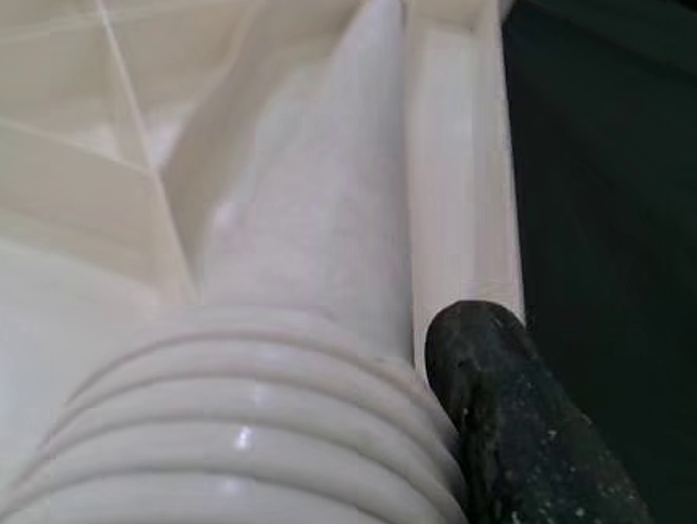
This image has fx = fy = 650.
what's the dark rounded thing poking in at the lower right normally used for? gripping or holding things
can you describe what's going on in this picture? it's a close-up of an off-white plastic piece with raised ribs and walls, and a rounded part with ridges around it at the bottom. a dark, speckled finger reaches in from the lower right next to it. the background on the right is very dark green, almost black.
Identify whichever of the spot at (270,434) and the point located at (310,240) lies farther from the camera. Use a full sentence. Between the spot at (270,434) and the point located at (310,240), the greater distance from the camera belongs to the point located at (310,240).
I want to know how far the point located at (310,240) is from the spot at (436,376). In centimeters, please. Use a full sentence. The straight-line distance between the point located at (310,240) and the spot at (436,376) is 3 centimetres.
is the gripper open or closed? can't tell, only one finger is in view
